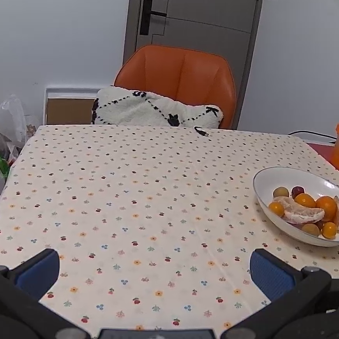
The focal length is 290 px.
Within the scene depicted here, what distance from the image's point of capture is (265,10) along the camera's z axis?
65.00 inches

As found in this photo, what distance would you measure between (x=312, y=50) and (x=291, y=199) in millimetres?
1223

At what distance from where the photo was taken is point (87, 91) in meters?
1.730

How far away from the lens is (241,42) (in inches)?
71.03

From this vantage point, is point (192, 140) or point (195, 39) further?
point (195, 39)

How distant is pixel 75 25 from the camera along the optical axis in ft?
5.019

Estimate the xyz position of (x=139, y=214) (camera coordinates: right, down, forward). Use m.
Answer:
(-0.042, 0.061, 0.391)

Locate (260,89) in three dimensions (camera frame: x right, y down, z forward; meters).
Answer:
(0.599, -0.526, 1.797)

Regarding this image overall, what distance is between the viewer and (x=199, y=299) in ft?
0.918

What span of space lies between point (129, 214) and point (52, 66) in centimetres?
156.2

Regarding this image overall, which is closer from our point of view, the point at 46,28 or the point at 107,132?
the point at 107,132

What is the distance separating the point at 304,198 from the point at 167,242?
230mm

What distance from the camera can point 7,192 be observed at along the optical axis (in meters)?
0.383

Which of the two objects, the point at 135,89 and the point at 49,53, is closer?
the point at 135,89

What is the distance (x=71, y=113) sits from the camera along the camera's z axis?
1.672 meters

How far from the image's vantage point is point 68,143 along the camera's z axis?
553mm

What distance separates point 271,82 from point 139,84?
97.2 centimetres
